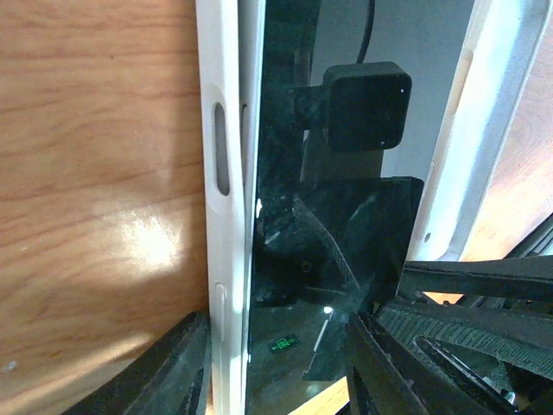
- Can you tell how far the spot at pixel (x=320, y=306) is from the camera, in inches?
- Roughly 4.0 inches.
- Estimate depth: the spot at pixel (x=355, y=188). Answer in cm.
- 9.0 centimetres from the camera.
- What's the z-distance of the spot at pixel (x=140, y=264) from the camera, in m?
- The depth is 0.078 metres.
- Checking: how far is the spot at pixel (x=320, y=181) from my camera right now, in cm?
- Close to 8.3 centimetres.
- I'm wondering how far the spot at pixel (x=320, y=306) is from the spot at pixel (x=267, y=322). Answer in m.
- Straight line: 0.018 metres.
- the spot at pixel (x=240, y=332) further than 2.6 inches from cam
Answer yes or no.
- Yes
